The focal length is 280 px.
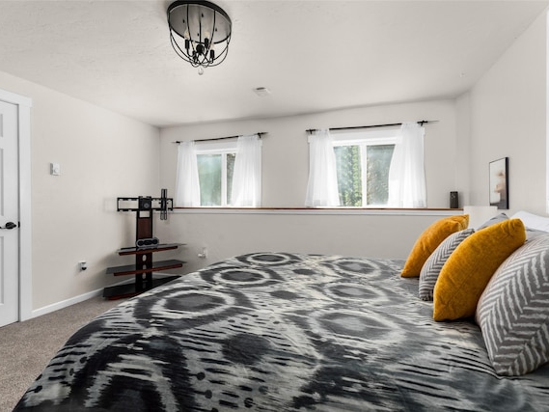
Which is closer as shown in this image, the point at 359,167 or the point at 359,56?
the point at 359,56

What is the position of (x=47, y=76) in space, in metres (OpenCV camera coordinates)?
(-2.22, -1.27, 2.84)

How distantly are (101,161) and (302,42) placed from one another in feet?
9.80

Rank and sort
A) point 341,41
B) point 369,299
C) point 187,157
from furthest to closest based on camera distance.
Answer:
point 187,157 > point 341,41 > point 369,299

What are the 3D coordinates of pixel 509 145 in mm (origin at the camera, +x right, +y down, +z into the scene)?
(1962, -506, 2306)

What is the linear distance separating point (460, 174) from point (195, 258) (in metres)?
3.80

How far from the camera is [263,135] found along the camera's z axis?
13.7 ft

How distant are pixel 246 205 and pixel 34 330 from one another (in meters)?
2.63

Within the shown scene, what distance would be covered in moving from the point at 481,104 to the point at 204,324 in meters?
3.30

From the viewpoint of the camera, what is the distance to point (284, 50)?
7.70 feet

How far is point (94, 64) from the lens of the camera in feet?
8.53

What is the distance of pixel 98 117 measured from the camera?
3693 mm

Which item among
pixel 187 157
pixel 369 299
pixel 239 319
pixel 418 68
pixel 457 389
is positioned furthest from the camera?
pixel 187 157

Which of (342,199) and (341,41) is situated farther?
(342,199)

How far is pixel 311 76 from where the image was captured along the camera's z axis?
9.26ft

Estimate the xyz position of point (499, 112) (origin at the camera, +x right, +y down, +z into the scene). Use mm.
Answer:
(2010, -835, 2476)

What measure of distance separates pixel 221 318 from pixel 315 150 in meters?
3.12

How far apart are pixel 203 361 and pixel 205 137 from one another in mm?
4024

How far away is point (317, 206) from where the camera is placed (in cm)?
384

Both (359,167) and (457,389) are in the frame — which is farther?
(359,167)

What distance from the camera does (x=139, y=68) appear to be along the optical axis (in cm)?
265

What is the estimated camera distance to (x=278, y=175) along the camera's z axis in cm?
411

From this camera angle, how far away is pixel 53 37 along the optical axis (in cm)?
218
